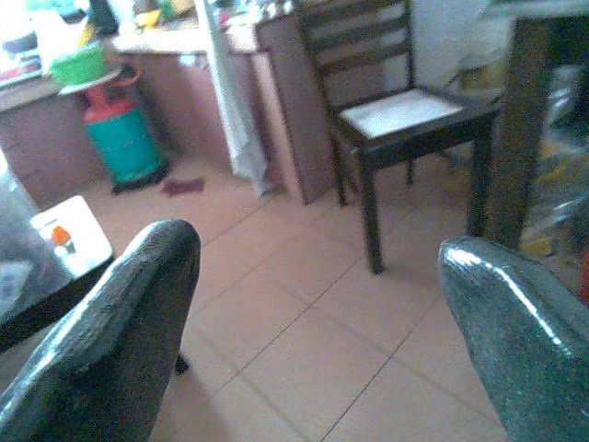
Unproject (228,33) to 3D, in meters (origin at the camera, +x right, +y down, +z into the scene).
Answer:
(-0.233, -0.614, 1.243)

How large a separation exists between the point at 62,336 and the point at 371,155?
91.6cm

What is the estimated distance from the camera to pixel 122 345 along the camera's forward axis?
0.062 m

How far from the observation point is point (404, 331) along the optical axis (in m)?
0.994

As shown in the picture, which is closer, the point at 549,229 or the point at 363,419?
the point at 363,419

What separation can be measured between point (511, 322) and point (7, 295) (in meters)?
0.845

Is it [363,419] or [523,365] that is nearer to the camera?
[523,365]

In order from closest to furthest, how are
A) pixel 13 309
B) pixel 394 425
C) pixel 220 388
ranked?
pixel 13 309 → pixel 394 425 → pixel 220 388

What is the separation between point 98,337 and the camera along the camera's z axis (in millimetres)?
60

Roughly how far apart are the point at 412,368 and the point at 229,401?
46.4 centimetres

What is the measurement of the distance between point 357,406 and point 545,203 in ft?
2.410

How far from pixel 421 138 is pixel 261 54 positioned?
0.605 m

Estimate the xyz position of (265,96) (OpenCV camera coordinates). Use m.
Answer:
(-0.118, -0.434, 1.329)

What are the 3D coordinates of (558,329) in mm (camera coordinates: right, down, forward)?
(42, 18, 61)

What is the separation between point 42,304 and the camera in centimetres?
72.5

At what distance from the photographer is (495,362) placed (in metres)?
0.076

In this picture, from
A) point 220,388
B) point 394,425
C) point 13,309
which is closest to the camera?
point 13,309

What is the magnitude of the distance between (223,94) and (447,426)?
1.208m

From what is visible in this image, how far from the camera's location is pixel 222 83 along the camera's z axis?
4.381ft

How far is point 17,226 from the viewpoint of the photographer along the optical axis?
660mm

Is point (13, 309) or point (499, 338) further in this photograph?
point (13, 309)

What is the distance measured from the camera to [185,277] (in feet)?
0.299

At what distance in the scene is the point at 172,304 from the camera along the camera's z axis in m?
0.084
